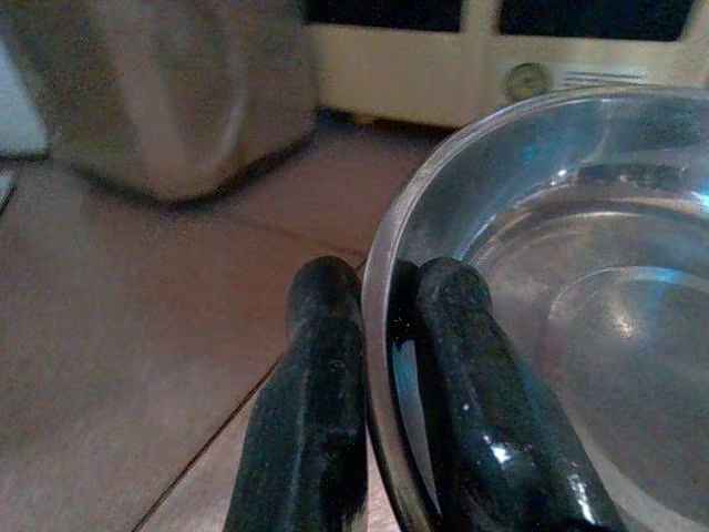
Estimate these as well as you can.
Between pixel (614, 229) and pixel (599, 28), the one closer to the camera is pixel (614, 229).
When pixel (478, 256) and pixel (501, 28) are compared by camera distance, the farther is pixel (501, 28).
The z-distance from the camera to pixel (23, 321) is 168 mm.
The z-distance from the camera to pixel (596, 130) is 145 mm.
In camera coordinates, pixel (20, 77) has a depth of 215 mm.
Measured point to point, pixel (20, 77) and pixel (614, 229) are 268 mm apart.
